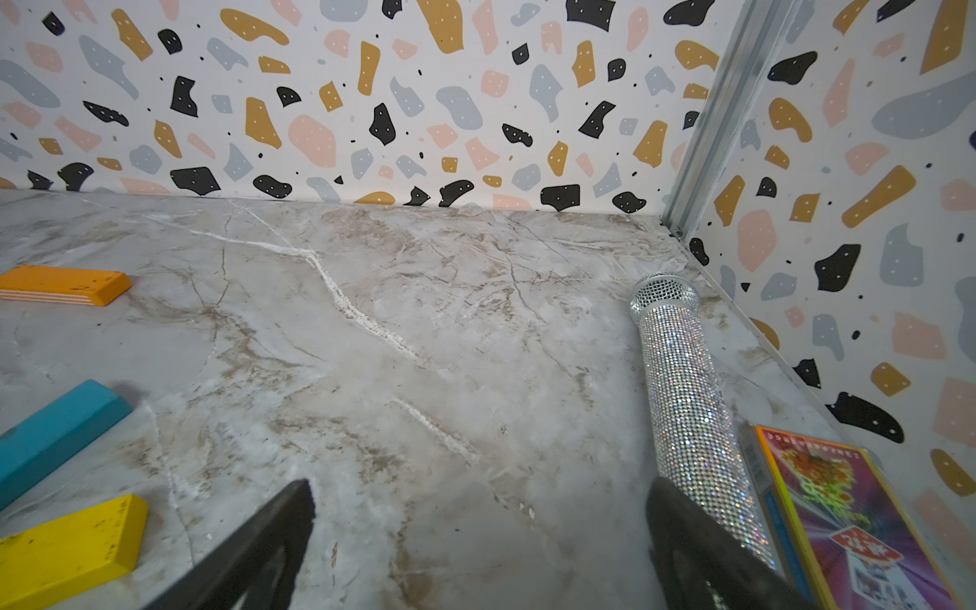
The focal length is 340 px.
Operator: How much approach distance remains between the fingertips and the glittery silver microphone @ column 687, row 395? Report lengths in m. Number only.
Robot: 0.094
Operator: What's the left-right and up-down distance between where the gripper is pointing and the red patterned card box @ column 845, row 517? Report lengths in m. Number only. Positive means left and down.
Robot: [-0.176, 0.073]
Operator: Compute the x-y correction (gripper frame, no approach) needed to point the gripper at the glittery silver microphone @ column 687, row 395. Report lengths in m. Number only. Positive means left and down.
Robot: [-0.119, 0.046]
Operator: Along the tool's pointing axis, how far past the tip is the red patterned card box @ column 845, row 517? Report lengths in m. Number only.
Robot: 0.044
